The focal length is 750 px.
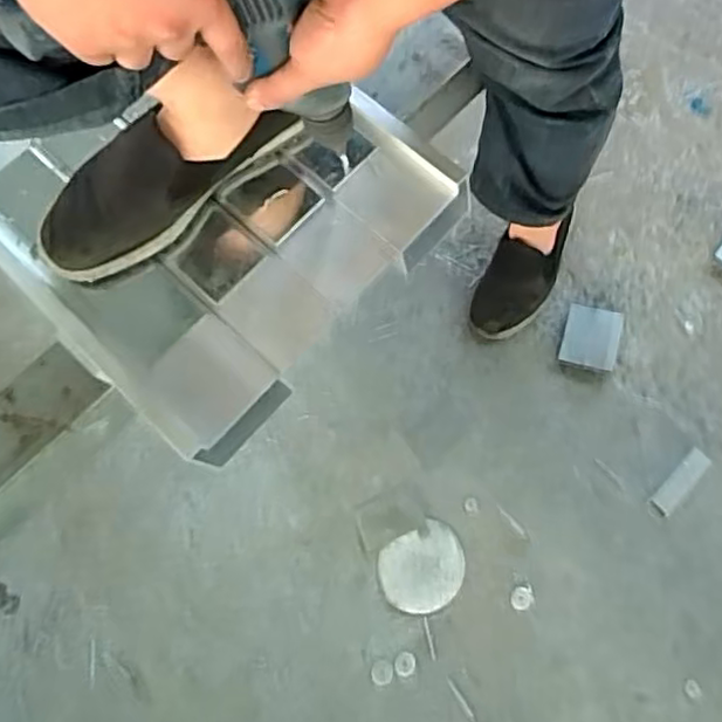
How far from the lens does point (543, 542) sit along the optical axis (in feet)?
3.407

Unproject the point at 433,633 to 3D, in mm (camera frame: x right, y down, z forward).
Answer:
(111, 356, 1090)

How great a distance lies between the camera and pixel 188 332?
65.9cm

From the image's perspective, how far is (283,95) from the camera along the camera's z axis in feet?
1.573

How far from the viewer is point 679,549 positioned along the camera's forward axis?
1045mm

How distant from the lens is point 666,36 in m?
1.201

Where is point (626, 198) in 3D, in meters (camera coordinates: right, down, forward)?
(0.444, -0.273, 1.165)

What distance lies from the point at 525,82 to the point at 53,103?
40.9cm

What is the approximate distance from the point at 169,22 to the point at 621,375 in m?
0.893

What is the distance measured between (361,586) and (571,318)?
487 mm

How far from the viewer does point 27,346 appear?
4.057ft

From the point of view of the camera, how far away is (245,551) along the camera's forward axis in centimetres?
113.8

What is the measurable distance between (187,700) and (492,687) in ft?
1.287

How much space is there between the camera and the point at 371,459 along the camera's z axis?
114.3 centimetres

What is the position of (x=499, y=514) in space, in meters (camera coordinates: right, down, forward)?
(0.207, 0.206, 1.100)

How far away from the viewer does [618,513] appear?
40.91 inches

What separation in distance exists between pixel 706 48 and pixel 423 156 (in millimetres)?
859

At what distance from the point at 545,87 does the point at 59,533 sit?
36.24 inches
